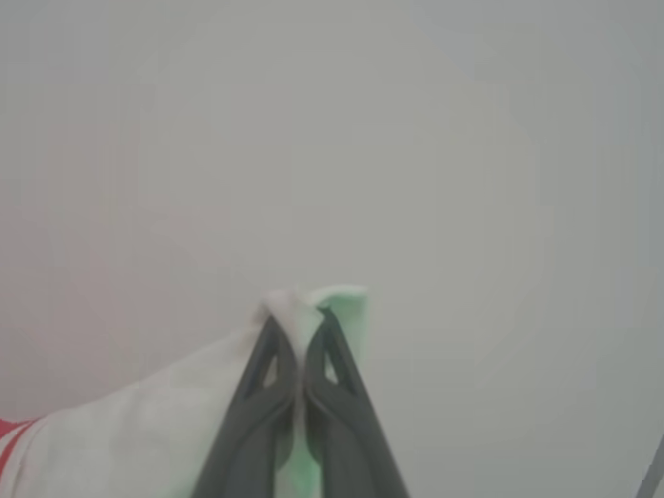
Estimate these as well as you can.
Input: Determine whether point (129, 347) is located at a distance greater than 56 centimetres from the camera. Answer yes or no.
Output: no
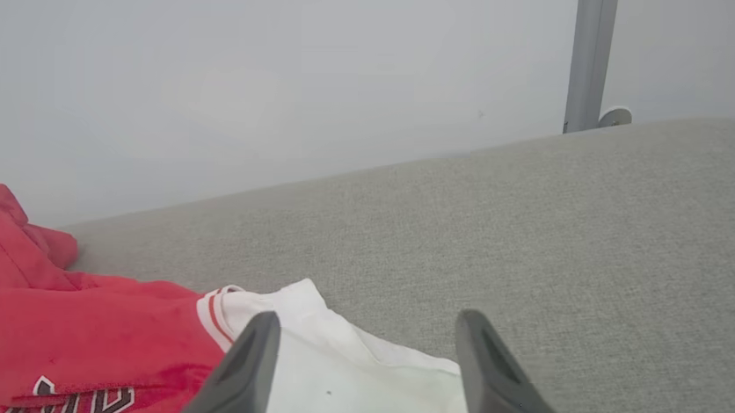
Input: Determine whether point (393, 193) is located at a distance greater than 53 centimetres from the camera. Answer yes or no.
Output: no
